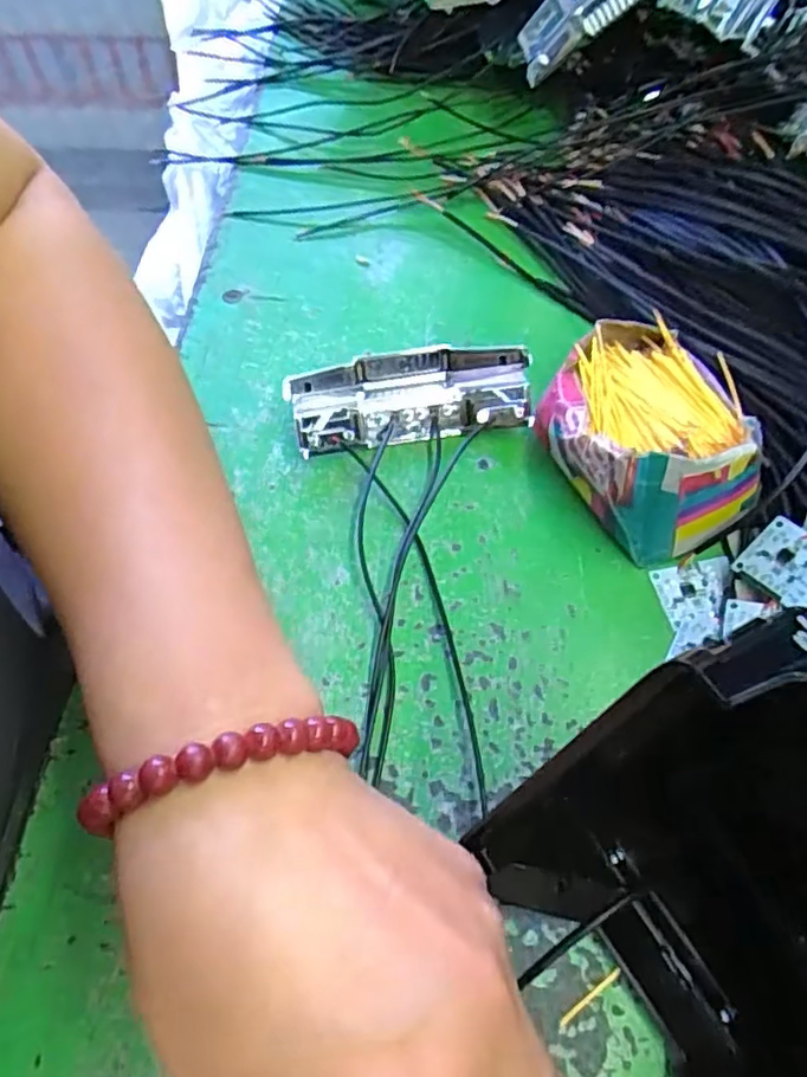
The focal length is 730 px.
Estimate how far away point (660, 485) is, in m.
0.258
